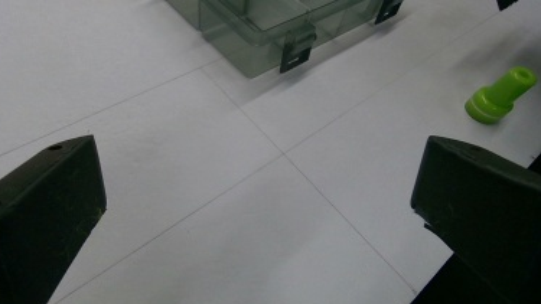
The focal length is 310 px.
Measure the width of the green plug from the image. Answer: 0.020 m
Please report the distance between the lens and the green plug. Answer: 0.226 m
